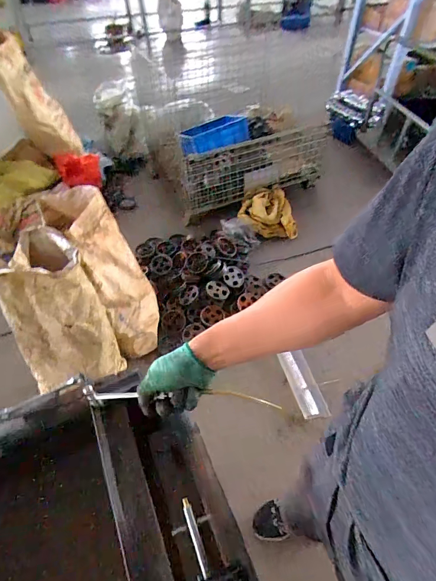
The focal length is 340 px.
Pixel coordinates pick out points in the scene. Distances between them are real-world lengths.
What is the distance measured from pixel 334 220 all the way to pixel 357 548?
1965mm

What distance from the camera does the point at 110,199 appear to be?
225.3 centimetres

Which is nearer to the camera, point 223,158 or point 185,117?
point 223,158

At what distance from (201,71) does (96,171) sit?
107.4 centimetres

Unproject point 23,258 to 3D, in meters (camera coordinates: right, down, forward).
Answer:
(-0.635, -0.103, 1.111)

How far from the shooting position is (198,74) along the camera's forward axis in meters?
2.341

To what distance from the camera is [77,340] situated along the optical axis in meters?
1.123

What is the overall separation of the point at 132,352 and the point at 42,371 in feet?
1.206

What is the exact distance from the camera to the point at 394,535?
30.9cm

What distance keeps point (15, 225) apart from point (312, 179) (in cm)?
173.9

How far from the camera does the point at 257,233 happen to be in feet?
6.265

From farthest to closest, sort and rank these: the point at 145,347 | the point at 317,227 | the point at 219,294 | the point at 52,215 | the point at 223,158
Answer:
the point at 317,227, the point at 223,158, the point at 219,294, the point at 145,347, the point at 52,215

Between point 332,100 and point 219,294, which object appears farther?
point 332,100

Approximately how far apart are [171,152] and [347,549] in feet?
7.096

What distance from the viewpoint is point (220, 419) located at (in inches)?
52.48

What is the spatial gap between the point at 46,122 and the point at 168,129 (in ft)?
2.826

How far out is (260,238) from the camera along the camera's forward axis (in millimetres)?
1903

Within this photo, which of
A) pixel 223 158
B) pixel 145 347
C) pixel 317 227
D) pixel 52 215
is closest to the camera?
pixel 52 215

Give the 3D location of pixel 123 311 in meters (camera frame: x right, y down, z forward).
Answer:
(-0.382, 0.085, 1.379)

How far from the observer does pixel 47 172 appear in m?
1.828

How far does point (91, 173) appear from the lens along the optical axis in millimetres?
2090

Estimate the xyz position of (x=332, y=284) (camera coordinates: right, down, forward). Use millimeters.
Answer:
(153, -7, 452)

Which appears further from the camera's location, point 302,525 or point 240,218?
point 240,218
